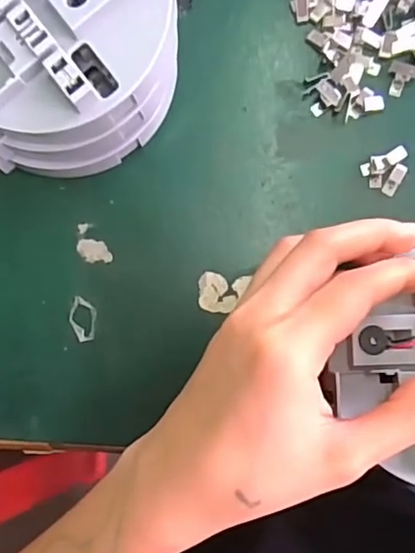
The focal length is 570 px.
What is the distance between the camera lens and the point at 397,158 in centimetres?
26.3

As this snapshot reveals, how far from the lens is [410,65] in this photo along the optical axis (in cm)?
26.9

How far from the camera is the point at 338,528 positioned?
1.002 feet

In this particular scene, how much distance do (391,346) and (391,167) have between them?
0.08 meters

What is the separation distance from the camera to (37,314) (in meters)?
0.27

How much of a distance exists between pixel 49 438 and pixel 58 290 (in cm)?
6.8

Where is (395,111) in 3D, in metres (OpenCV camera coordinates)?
(0.087, -0.076, 0.269)

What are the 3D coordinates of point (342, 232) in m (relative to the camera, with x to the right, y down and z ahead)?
(0.053, -0.017, 0.225)

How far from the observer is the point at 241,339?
0.664 feet

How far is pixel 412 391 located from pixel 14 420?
0.17 metres

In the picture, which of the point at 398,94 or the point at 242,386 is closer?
the point at 242,386

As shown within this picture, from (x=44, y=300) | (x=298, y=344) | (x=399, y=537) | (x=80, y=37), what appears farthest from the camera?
(x=399, y=537)

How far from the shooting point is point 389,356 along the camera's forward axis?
0.780 ft

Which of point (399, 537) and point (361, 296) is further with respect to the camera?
point (399, 537)

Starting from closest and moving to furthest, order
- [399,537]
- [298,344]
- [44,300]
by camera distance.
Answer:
1. [298,344]
2. [44,300]
3. [399,537]

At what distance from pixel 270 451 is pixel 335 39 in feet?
0.62

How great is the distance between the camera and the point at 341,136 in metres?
0.27

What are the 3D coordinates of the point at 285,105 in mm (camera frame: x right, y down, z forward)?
(37, -81, 275)

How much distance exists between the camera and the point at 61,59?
0.22m

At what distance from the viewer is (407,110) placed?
0.881ft

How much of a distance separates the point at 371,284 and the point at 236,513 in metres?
0.10

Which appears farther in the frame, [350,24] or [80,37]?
[350,24]
